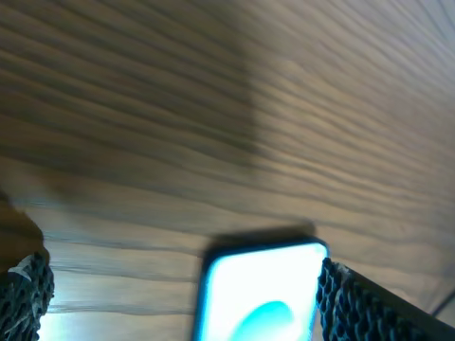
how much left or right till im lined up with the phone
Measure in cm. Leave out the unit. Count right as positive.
+3.3
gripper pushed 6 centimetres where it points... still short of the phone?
Nope.
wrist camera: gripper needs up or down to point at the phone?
down
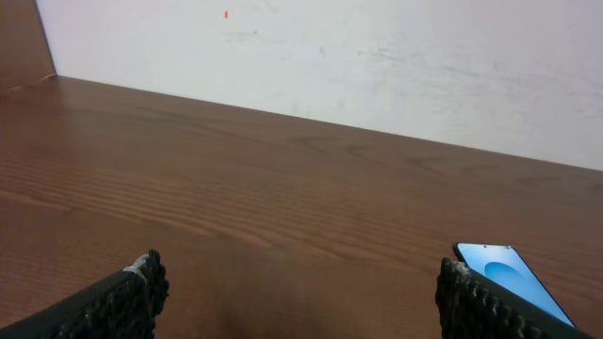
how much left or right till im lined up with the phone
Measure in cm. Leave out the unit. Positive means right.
+21.2
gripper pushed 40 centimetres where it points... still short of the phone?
Nope.
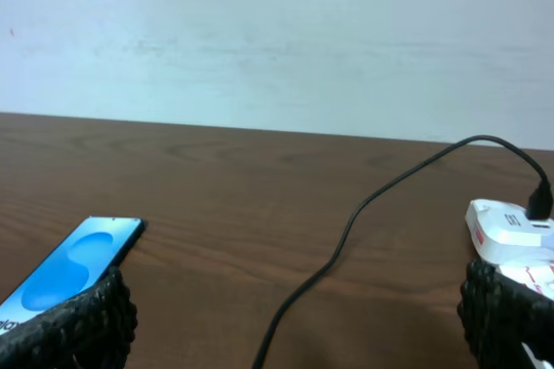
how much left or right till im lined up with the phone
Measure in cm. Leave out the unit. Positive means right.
-20.5
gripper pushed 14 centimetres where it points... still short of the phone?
Yep.
